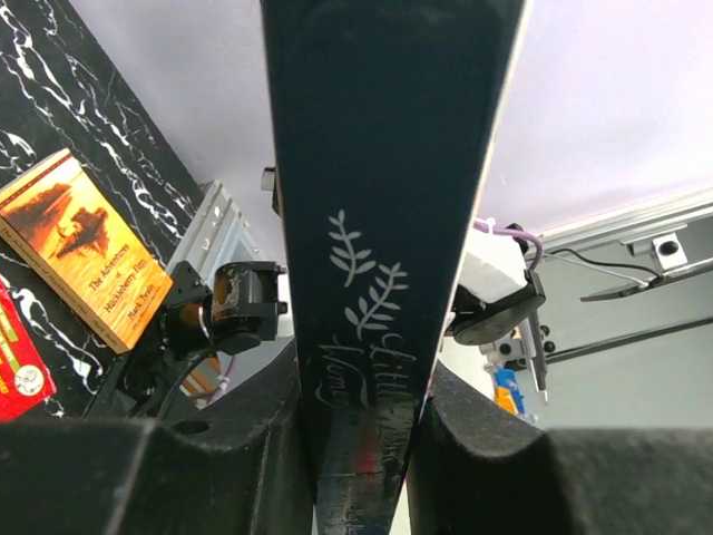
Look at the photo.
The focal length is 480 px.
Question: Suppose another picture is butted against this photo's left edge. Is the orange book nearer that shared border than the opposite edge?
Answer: yes

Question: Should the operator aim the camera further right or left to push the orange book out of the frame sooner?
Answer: right

